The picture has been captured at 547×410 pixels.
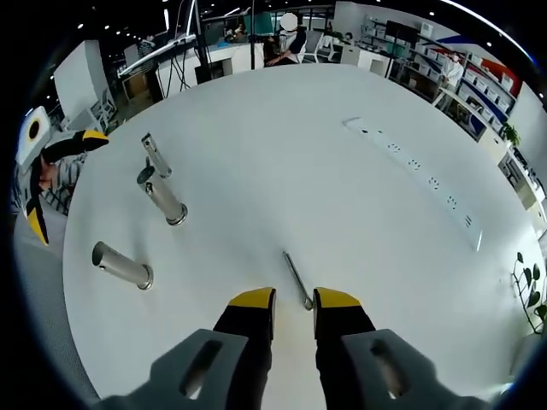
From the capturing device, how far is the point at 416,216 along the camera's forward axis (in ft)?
0.56

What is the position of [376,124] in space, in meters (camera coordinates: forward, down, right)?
(0.281, -0.160, 0.172)

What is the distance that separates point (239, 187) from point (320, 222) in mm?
91

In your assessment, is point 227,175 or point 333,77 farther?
point 333,77

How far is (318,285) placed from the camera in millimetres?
135

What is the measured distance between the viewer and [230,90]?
0.36 metres

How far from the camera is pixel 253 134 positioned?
0.24 meters

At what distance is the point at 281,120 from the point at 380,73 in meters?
3.82

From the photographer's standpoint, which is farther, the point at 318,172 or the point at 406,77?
the point at 406,77

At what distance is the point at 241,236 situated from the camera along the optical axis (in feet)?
0.52

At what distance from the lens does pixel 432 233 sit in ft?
0.52

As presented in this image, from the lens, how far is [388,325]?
11.2 centimetres

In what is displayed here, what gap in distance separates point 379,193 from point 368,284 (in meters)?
0.11

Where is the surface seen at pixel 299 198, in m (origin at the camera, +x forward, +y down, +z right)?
(0.182, -0.011, 0.015)

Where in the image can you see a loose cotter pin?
(297, 275)

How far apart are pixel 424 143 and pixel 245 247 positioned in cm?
37.2

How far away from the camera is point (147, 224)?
0.526ft
